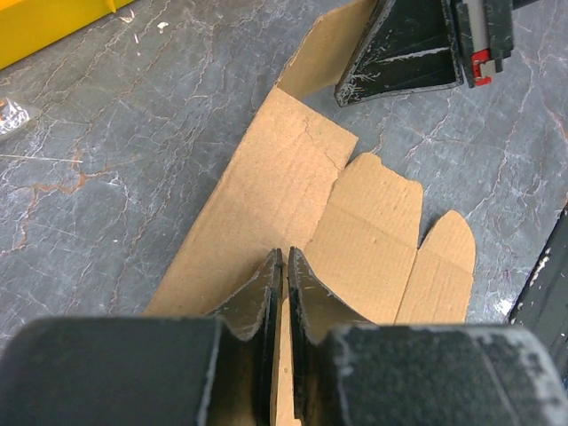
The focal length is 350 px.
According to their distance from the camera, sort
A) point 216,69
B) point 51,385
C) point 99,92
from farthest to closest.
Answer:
point 216,69 > point 99,92 > point 51,385

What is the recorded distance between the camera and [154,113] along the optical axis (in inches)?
9.60

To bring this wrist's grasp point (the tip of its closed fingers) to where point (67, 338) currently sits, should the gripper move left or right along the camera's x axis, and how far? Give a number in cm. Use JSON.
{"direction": "left", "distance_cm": 1.9}

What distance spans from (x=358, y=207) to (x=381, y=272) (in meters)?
0.049

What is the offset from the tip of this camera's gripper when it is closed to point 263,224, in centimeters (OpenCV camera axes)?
(-0.9, -1.5, 0.1)

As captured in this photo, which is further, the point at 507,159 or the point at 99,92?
the point at 507,159

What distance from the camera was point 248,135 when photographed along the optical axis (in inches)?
6.05

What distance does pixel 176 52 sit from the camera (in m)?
0.260

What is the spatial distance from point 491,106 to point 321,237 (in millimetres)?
221

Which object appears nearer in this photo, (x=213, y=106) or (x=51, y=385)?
(x=51, y=385)

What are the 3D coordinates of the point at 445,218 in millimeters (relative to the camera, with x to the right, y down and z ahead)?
(123, 4, 272)

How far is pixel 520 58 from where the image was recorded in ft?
1.150

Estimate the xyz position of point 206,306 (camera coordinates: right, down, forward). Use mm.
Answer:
(-32, 36, 134)

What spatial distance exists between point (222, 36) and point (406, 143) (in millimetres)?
171

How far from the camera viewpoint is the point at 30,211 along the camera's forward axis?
8.25 inches

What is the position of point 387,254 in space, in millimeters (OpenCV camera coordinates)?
(70, 29, 248)

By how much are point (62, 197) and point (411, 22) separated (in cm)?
23.2

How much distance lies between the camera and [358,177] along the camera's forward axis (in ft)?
0.836

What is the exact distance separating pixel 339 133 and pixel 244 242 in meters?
0.072

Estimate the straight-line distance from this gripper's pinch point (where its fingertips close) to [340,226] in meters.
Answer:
0.103

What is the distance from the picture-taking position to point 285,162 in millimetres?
158

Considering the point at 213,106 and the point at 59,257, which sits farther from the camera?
the point at 213,106

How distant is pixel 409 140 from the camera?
0.291m

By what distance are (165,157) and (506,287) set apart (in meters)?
0.280

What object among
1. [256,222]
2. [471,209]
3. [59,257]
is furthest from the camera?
[471,209]

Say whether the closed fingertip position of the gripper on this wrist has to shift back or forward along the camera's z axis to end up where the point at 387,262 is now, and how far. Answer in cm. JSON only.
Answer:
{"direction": "forward", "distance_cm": 9.7}

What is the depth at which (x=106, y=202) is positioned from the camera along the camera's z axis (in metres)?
0.221
